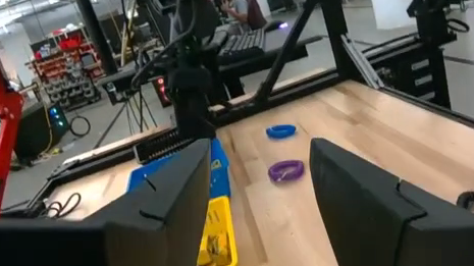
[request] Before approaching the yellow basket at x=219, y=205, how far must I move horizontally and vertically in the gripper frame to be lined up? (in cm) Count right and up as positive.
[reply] [-2.6, -19.5]
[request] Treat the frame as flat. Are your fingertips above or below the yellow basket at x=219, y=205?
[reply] above
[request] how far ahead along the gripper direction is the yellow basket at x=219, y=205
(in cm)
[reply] 21.5
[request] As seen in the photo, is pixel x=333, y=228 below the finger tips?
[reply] yes
